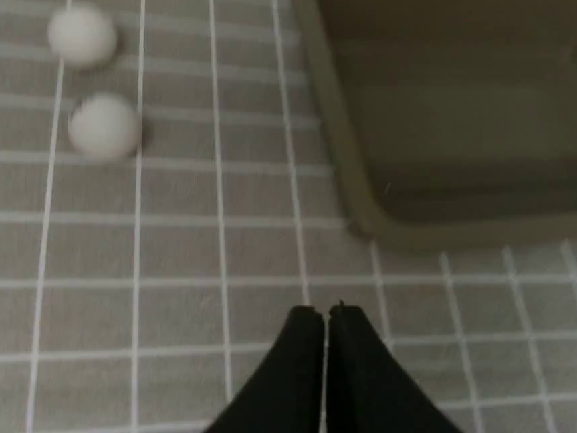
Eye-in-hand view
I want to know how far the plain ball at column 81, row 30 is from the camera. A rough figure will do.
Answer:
40 cm
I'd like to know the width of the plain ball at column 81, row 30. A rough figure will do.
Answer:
4 cm
